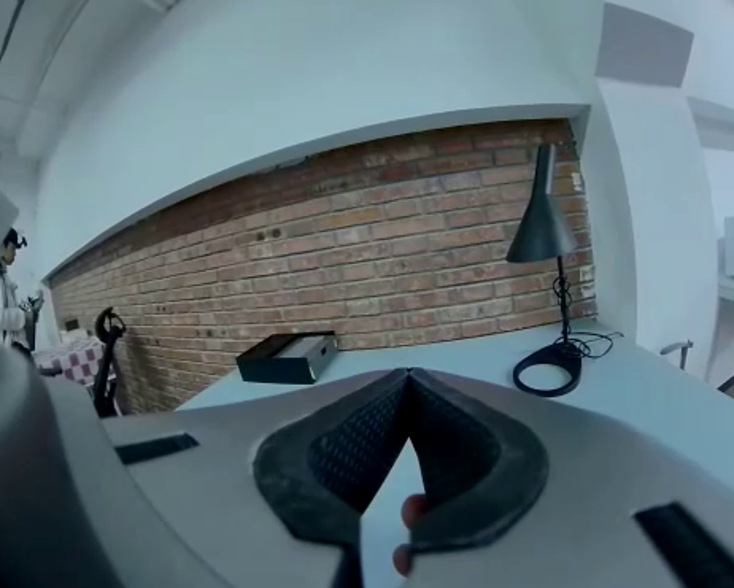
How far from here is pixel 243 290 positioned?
0.916m

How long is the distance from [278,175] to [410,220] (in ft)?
1.643

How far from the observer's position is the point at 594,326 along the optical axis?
0.555 metres

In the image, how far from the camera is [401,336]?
0.786m

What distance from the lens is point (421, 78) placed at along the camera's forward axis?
0.478m

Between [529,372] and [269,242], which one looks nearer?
[529,372]

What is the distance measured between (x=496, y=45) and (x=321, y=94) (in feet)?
1.774

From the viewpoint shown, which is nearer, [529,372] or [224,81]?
[529,372]

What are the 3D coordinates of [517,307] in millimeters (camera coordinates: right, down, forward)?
(466, 57, 668)

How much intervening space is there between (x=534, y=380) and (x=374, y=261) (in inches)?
21.64

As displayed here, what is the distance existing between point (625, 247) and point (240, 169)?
1192 mm

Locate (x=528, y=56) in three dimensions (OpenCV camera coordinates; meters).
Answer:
(0.433, -0.662, 0.373)

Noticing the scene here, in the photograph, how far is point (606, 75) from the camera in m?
0.272

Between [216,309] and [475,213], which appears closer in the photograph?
[475,213]

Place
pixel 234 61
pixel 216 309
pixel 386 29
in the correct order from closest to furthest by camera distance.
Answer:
pixel 386 29 < pixel 234 61 < pixel 216 309

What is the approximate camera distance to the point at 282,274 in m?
0.855

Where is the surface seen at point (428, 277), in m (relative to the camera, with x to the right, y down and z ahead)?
(0.187, -0.049, 0.722)

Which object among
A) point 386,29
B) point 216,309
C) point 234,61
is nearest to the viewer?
point 386,29

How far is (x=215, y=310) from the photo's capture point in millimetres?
982

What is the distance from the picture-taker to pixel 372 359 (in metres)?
0.758

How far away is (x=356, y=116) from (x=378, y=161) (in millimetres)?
164

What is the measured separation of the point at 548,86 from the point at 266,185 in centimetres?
97.6

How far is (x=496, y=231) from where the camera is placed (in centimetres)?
63.7
